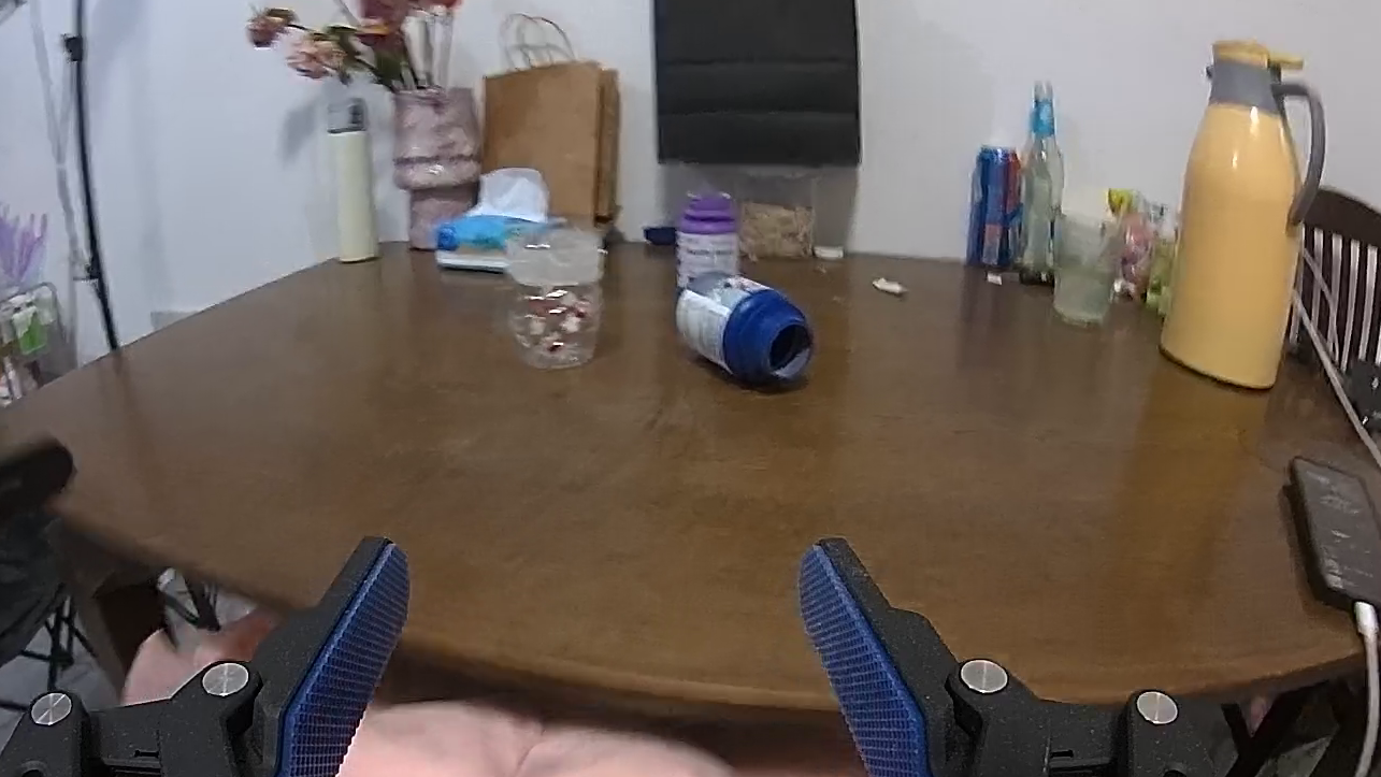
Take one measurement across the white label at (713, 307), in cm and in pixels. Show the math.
Actual size: about 5.5 cm
Edges: (695, 350), (727, 277)
Size in pixels = sqrt((727 - 695)^2 + (350 - 277)^2) = 80 px
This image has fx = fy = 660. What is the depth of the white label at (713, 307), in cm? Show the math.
Depth = focal length * actual size / size in pixels = 660 * 5.5 / 80 = 45.4 cm
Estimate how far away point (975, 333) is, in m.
0.531
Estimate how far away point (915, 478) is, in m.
0.313
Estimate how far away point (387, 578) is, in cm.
10.1
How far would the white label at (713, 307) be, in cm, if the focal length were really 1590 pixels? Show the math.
Depth = focal length * actual size / size in pixels = 1590 * 5.5 / 80 = 109.3 cm
